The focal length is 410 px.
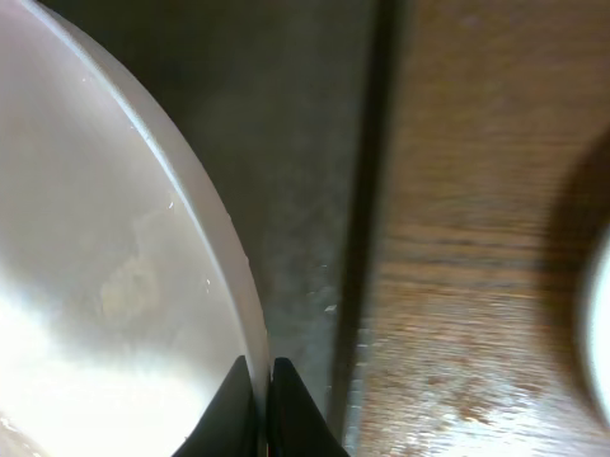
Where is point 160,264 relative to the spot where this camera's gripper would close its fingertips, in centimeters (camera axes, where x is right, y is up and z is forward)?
(-2.9, 2.5, 1.4)

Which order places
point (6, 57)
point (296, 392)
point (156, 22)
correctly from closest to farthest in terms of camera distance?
point (296, 392) < point (6, 57) < point (156, 22)

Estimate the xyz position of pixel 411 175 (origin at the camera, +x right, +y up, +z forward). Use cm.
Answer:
(5.1, 2.6, 20.7)

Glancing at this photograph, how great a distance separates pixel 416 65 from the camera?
20.3 cm

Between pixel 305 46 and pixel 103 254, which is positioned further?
pixel 305 46

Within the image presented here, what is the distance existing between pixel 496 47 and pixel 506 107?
0.03 m

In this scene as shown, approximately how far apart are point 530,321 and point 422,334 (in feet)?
0.17

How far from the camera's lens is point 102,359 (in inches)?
4.64

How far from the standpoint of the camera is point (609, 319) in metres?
0.21

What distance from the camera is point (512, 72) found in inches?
8.01

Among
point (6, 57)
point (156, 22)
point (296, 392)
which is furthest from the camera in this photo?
point (156, 22)

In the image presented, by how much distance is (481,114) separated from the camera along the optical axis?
0.672 ft

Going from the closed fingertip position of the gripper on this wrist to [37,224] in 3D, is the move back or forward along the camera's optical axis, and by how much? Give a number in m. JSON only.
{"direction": "forward", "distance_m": 0.020}

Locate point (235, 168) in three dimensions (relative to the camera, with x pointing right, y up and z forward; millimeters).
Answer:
(-36, 31, 208)

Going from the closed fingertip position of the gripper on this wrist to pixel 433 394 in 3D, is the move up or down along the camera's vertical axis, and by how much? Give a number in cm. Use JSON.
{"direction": "down", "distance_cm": 4.9}

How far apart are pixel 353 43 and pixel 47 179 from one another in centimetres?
15.4

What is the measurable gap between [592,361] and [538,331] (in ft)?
0.09

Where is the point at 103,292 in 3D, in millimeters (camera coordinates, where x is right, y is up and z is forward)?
(-59, -19, 115)

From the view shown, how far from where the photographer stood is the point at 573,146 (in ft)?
0.67

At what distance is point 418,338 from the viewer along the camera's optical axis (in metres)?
0.21

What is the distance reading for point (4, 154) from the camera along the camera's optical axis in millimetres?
111

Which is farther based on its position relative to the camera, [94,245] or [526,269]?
[526,269]

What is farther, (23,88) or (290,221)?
(290,221)

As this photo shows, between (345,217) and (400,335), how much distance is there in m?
0.07

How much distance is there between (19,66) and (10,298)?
0.229ft

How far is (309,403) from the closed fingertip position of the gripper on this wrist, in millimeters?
25

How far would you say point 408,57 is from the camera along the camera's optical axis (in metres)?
0.20
